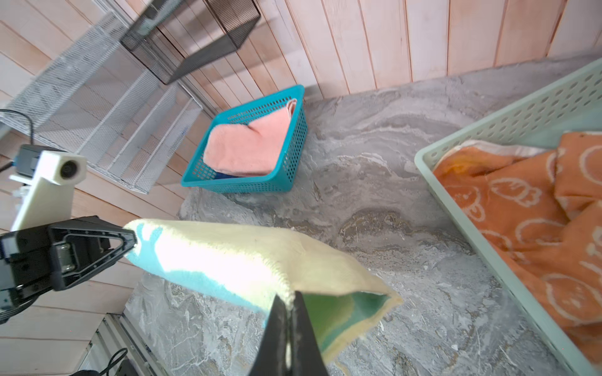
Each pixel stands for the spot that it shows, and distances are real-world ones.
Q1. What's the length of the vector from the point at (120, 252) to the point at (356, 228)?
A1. Roughly 33.9 cm

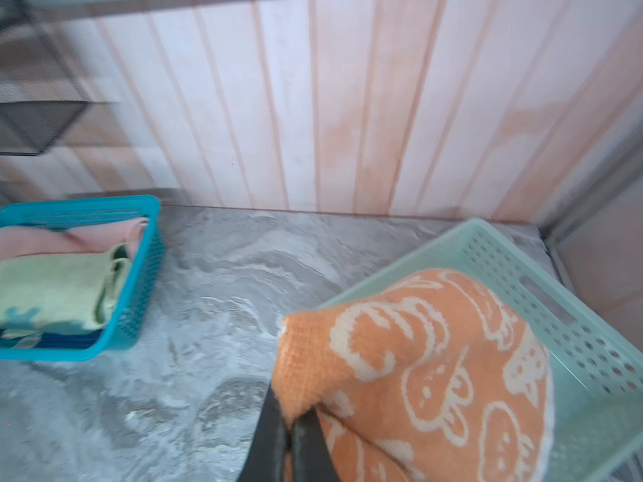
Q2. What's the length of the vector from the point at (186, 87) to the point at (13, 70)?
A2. Roughly 27.3 cm

